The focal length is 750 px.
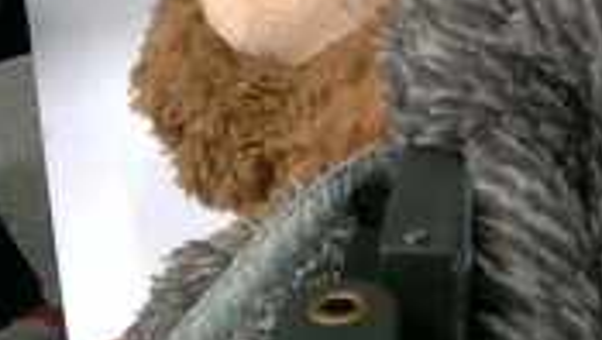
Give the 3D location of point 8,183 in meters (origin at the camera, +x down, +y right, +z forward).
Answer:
(0.022, -0.514, 1.508)

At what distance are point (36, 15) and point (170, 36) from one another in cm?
22.4

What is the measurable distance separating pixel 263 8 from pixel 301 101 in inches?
1.02

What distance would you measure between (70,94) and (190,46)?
0.535 ft

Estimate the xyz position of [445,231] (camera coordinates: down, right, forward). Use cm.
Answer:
(0.6, 1.4, 7.3)

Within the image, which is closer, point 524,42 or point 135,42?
point 524,42

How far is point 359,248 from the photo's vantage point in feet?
0.29

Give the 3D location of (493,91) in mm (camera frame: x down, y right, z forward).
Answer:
(-10, 23, 88)

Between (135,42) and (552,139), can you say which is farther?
(135,42)

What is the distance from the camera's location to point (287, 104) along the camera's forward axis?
0.668 feet

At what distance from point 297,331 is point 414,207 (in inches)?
0.76

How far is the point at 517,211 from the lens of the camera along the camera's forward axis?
8.1 cm

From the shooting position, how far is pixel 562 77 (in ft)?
0.28

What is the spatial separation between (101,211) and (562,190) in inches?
9.81

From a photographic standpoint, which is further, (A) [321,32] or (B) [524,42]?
(A) [321,32]

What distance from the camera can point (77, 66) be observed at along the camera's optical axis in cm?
37.8

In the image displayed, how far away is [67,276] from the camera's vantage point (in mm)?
295

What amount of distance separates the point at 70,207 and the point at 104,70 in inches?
3.14

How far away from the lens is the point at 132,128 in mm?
334

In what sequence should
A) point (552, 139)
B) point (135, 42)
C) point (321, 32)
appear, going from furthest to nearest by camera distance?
point (135, 42) → point (321, 32) → point (552, 139)

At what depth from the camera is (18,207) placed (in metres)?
1.45

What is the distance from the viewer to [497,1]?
91 millimetres

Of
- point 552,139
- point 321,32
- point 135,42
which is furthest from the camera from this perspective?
point 135,42
